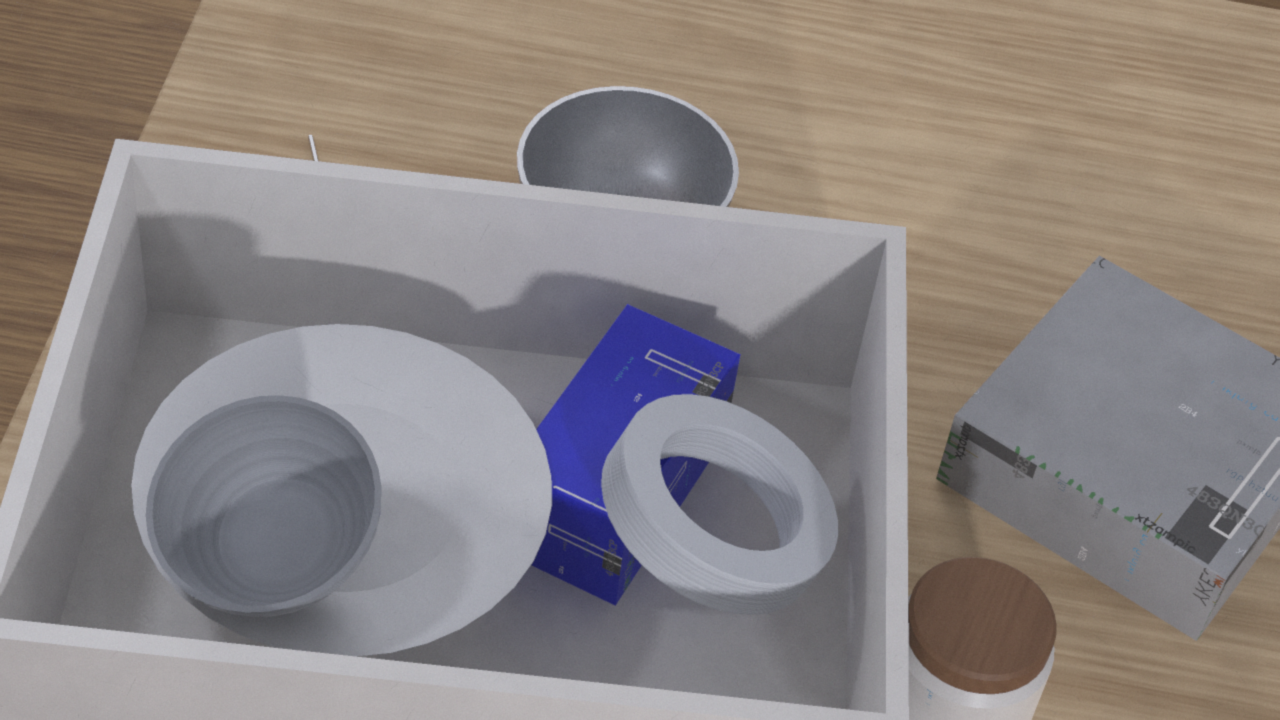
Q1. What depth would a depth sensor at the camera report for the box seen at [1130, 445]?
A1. ~119.3 cm

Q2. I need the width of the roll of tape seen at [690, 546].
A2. ~11.1 cm

